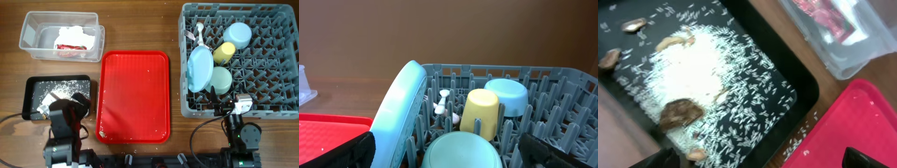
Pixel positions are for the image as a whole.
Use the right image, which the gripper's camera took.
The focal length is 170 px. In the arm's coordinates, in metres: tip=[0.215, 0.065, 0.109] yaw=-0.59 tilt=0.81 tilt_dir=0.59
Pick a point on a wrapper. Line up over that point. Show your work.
Wrapper: at (823, 15)
Going straight down, the gripper lands at: (722, 149)
Gap right in the picture ≈ 0.153 m
Gap up in the picture ≈ 0.219 m
Picture right, in the arm's axes = (cos(yaw), sin(yaw)) = (cos(-0.59), sin(-0.59)) = (0.831, -0.556)
Picture up, in the arm's axes = (-sin(yaw), cos(yaw)) = (0.556, 0.831)
Move = gap right × picture right + gap up × picture up = 0.153 × (0.831, -0.556) + 0.219 × (0.556, 0.831) = (0.249, 0.097) m
New position = tip + move = (0.215, 0.065) + (0.249, 0.097) = (0.464, 0.162) m
Length of the move = √(0.249² + 0.097²) = 0.267 m
Already lined up (within 0.02 m)? 0.267 ≥ 0.02, so no
